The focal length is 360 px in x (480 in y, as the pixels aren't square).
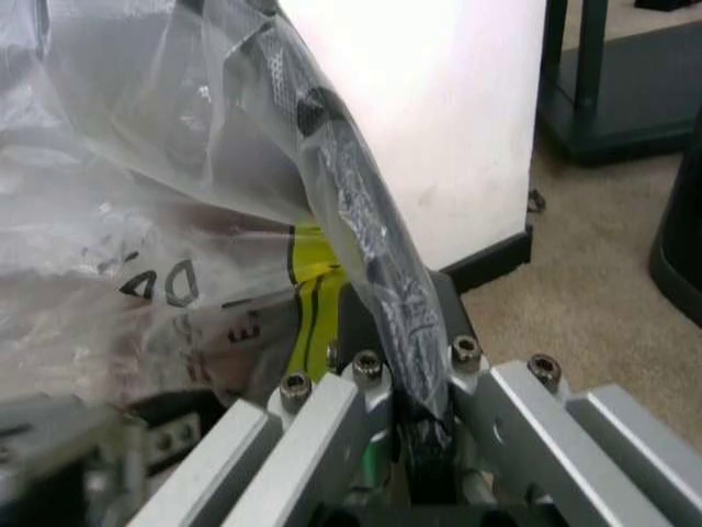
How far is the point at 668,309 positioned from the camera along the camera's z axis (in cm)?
50.1

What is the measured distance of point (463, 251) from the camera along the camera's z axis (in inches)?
22.07

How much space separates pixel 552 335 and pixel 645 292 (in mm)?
158

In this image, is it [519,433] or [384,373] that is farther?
[384,373]

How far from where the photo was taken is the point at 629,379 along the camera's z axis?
1.465ft

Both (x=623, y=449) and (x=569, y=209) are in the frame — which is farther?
(x=569, y=209)

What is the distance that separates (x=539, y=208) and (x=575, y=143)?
0.122 m

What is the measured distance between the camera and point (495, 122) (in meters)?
0.484

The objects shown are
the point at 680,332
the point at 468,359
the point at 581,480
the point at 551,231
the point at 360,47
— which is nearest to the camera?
the point at 581,480

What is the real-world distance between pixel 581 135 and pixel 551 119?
7.7cm

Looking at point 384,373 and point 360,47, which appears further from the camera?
point 360,47

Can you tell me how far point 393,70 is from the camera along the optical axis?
0.415 m

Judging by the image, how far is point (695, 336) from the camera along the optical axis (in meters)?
0.466

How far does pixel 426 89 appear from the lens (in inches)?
17.17

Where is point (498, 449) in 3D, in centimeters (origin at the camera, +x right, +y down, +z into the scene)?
(3.5, 3.1, 8.1)

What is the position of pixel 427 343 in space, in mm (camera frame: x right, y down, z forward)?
(21, 15, 94)

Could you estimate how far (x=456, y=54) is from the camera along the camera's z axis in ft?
1.409

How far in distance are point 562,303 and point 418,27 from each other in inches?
14.82

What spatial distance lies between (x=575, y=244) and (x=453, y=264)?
0.775 feet

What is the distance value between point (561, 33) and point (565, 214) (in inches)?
16.20

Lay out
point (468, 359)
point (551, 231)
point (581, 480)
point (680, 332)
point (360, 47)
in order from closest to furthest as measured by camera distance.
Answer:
point (581, 480) < point (468, 359) < point (360, 47) < point (680, 332) < point (551, 231)

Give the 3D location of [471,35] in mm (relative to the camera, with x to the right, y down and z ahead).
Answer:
(149, -209, 425)

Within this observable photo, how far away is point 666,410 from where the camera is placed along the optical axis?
41.3cm
